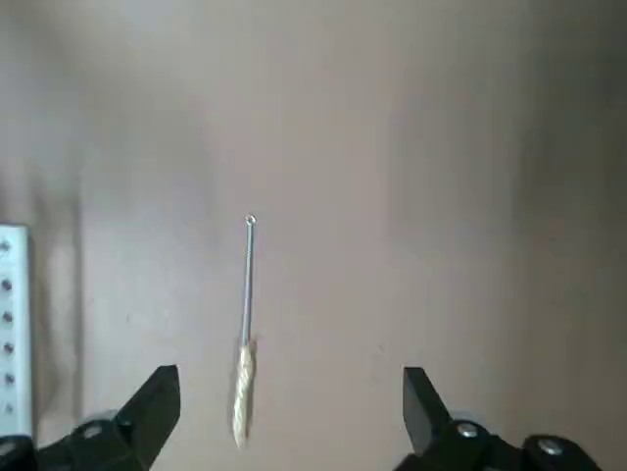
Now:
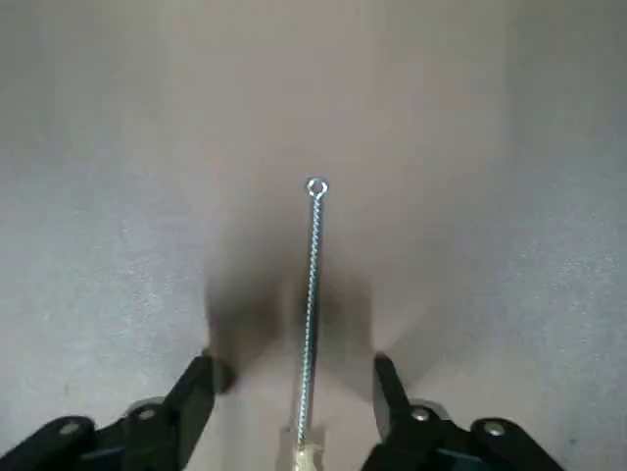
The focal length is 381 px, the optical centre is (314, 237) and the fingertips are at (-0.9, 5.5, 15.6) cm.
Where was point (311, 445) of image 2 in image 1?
[248, 343]
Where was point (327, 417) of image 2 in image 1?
[261, 332]
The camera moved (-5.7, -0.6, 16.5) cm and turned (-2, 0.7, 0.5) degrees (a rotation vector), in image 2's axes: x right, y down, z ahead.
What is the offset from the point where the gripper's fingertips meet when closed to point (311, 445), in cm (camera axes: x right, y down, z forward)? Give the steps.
In image 1: (248, 343)
Lens distortion: small
With the camera's turn undone = (248, 343) rotated by (2, -0.7, -0.5) degrees = (245, 330)
Shift in y = 330 − 445 = -115 px
Pixels from centre = 330 − 237 = 93 px
Depth = (focal length × move down − pixels from centre × move ahead) / shift = (381 × (-0.6) − 93 × 16.5) / (-115) = (-228.6 − 1534.5) / (-115) = -1763.1 / (-115) = 15.3 cm
Right of the camera ≈ -0.2 cm
Down from the camera ≈ 8.5 cm
Offset = (right, down, depth) − fingertips = (-0.2, 8.5, 15.3) − (-0.9, 5.5, 15.6) = (0.7, 3.0, -0.3) cm
Would closing now pinch that exact spot? no
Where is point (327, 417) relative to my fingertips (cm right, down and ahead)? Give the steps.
In image 1: (261, 332)
Lens distortion: small
With the camera's turn undone = (261, 332) rotated by (2, -0.7, -0.5) degrees = (257, 319)
Shift in y = 319 − 417 = -98 px
Pixels from centre = 319 − 237 = 82 px
Depth = (focal length × move down − pixels from centre × move ahead) / shift = (381 × (-0.6) − 82 × 16.5) / (-98) = (-228.6 − 1353) / (-98) = -1581.6 / (-98) = 16.1 cm
Right of the camera = (x − centre x) × depth / focal length = (327 − 314) × 16.1 / 381 = 0.5 cm
Down from the camera = (y − centre y) × depth / focal length = (417 − 237) × 16.1 / 381 = 7.6 cm
Offset = (right, down, depth) − fingertips = (0.5, 7.6, 16.1) − (-0.9, 5.5, 15.6) = (1.4, 2.1, 0.5) cm
Would closing now pinch that exact spot? no
